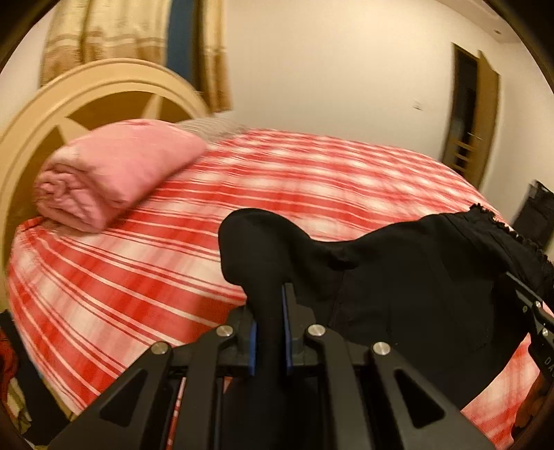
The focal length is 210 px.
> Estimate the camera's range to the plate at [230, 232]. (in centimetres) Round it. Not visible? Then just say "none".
none
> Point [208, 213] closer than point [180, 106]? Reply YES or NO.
YES
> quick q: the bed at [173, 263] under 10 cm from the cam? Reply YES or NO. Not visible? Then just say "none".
NO
